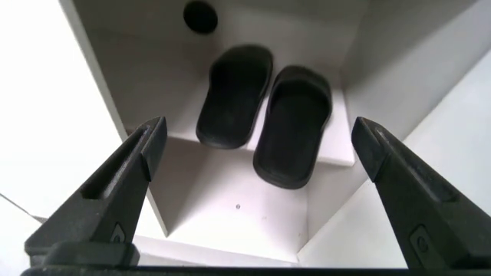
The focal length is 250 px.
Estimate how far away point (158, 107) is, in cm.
35.5
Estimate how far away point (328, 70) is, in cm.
45.6
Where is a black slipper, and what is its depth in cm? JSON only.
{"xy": [299, 110], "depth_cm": 33.7}
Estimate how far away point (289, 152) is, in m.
0.305
